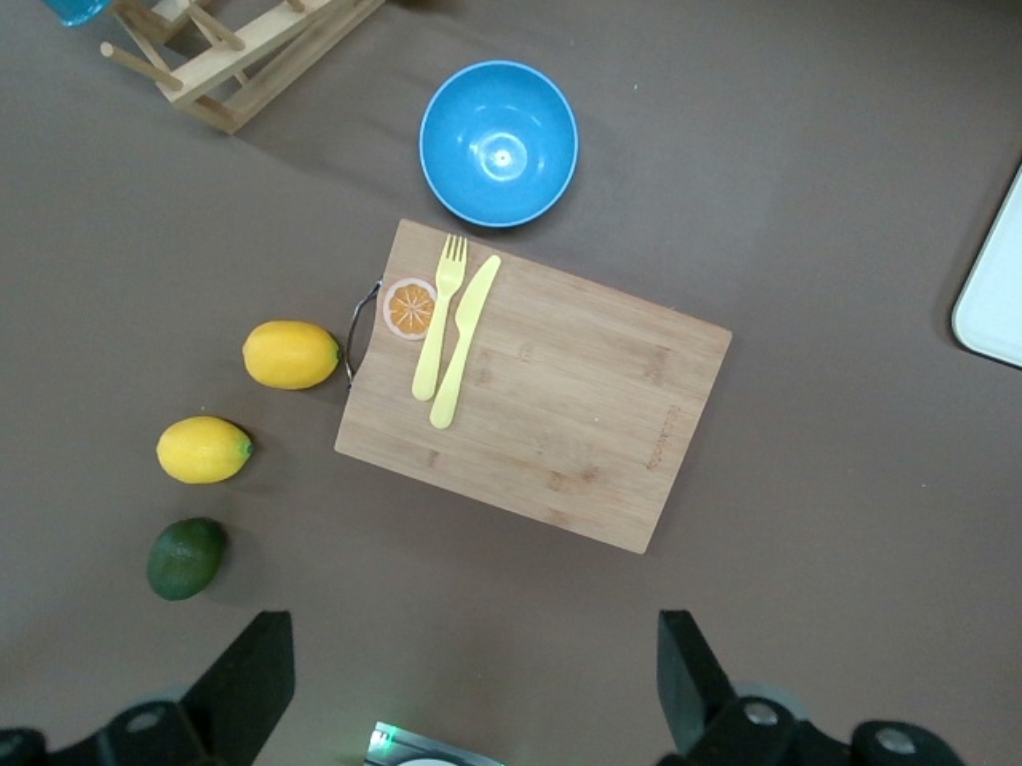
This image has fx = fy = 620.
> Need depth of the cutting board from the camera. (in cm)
Depth: 59.6 cm.
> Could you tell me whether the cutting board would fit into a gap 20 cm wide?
no
